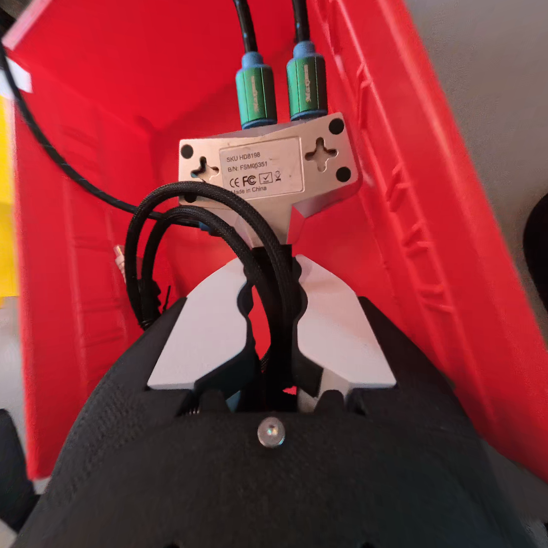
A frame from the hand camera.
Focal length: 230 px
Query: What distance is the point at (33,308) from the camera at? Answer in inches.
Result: 5.1 inches
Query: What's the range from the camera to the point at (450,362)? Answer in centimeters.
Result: 9.3 centimeters
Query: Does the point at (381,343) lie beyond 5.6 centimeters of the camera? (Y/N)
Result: Y
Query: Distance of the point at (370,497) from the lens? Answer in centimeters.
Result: 4.1 centimeters
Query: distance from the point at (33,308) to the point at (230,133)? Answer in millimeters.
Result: 144 millimeters
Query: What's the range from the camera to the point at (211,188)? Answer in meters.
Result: 0.099 meters
